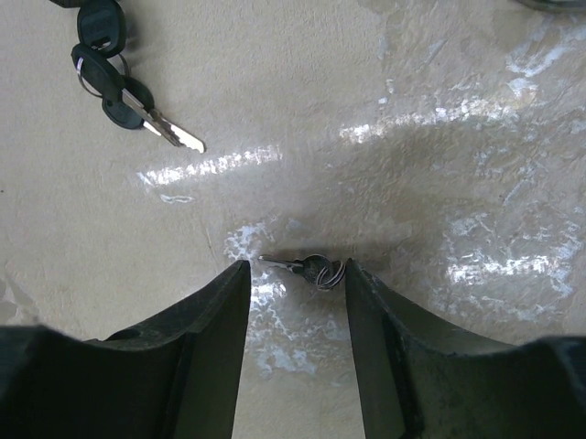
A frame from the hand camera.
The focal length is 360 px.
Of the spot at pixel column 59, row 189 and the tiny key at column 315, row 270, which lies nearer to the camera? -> The tiny key at column 315, row 270.
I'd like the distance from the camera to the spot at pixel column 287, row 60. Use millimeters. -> 144 millimeters.
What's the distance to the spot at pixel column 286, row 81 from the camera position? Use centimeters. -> 15 centimeters.
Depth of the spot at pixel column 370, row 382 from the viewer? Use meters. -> 0.10 meters.
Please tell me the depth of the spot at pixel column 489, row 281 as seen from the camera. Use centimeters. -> 14 centimeters.
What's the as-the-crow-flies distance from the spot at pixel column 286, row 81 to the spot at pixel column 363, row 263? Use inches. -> 3 inches.
